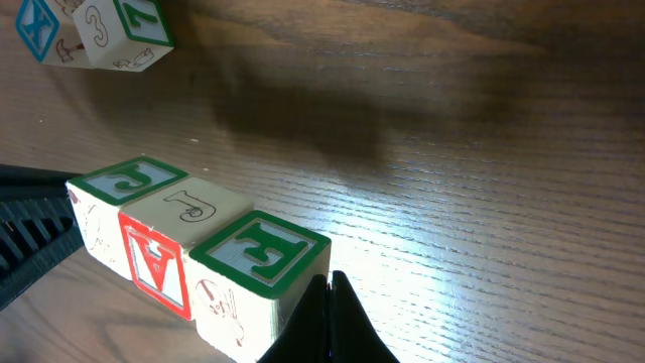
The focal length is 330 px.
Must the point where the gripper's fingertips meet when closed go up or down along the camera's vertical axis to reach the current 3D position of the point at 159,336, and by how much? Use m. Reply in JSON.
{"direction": "down", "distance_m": 0.078}

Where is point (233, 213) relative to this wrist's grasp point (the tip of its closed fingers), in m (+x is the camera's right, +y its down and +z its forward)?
(-0.027, -0.024, 0.009)

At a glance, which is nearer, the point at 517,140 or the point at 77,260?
the point at 517,140

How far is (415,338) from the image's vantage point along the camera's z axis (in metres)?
0.157

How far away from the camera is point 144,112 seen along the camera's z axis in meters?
0.196

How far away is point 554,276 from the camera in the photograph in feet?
0.422

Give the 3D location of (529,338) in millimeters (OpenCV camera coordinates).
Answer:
(89, 67, 137)

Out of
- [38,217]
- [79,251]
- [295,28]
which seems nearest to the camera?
[38,217]

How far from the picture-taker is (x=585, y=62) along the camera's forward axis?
0.112m

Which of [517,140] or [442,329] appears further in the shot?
[442,329]

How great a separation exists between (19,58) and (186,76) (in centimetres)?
15.6

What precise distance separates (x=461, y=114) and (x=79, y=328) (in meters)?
0.334

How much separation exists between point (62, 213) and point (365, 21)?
0.459 feet

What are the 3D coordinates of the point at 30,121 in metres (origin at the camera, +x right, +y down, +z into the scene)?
(-0.216, -0.044, 0.243)

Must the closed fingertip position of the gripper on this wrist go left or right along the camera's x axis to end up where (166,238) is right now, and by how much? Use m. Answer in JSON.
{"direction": "left", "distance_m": 0.042}

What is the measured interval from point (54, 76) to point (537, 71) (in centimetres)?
28.2

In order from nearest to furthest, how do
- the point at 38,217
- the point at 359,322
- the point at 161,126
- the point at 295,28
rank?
the point at 359,322, the point at 38,217, the point at 295,28, the point at 161,126

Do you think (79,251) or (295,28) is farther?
(79,251)

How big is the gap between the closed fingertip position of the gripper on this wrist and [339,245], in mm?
69

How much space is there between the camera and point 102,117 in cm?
21.1

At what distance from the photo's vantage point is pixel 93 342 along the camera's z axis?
0.271 m

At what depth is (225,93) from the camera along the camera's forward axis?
0.171m

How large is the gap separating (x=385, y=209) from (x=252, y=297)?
87 mm

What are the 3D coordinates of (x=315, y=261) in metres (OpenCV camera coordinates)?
(-0.001, 0.023, 0.092)

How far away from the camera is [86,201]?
10.8 centimetres

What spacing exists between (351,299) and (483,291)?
0.308ft

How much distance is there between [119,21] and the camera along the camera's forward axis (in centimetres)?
15.1
